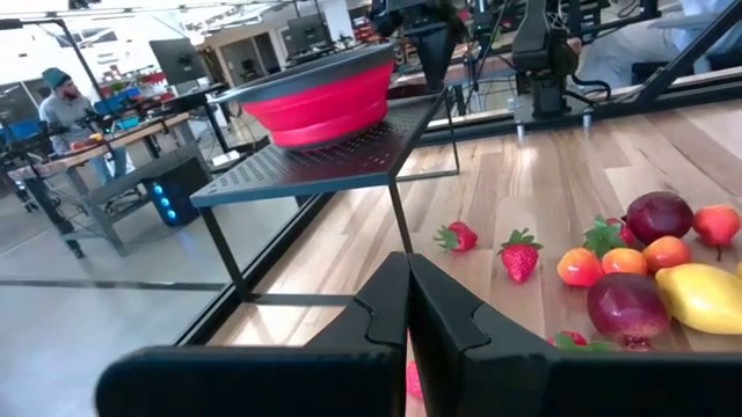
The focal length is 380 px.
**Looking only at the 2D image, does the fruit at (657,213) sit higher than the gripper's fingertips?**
Yes.

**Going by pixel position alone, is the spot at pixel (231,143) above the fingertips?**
Yes.

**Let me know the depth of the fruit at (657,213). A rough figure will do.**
It's 0.33 m away.

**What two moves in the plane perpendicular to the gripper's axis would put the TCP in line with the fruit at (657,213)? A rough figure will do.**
It's 0.24 m right and 0.06 m down.

